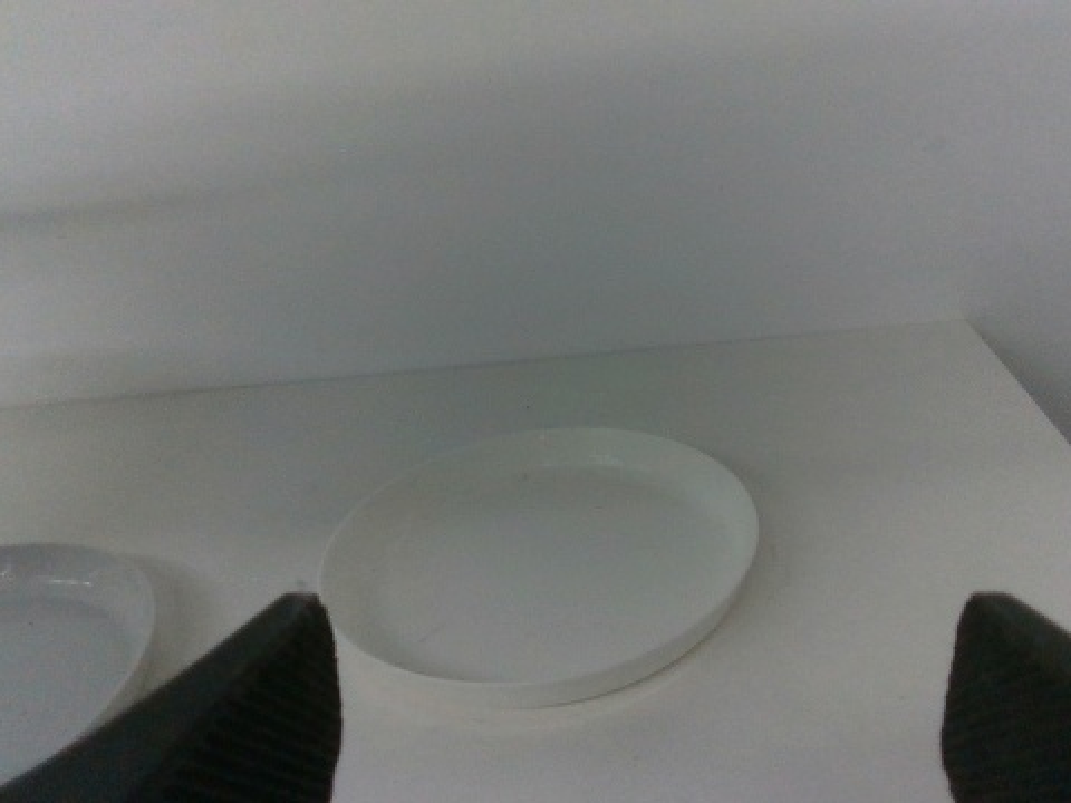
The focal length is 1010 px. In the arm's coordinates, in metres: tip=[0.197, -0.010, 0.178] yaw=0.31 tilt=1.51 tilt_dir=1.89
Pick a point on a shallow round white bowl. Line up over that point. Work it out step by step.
Shallow round white bowl: at (543, 554)
Spot straight below the gripper: below the picture
Error right in the picture ≈ -0.045 m
Error up in the picture ≈ 0.289 m
Picture right, in the arm's axes = (cos(yaw), sin(yaw)) = (cos(0.31), sin(0.31)) = (0.952, 0.305)
Picture up, in the arm's axes = (-sin(yaw), cos(yaw)) = (-0.305, 0.952)
Move = error right * picture right + error up * picture up = -0.045 * (0.952, 0.305) + 0.289 * (-0.305, 0.952) = (-0.131, 0.261) m
Goal = tip + move = (0.197, -0.010) + (-0.131, 0.261) = (0.066, 0.251) m
Length of the move = sqrt((-0.131)^2 + 0.261^2) = 0.292 m
Lined up to begin with (within 0.02 m)? 0.292 >= 0.02, so no
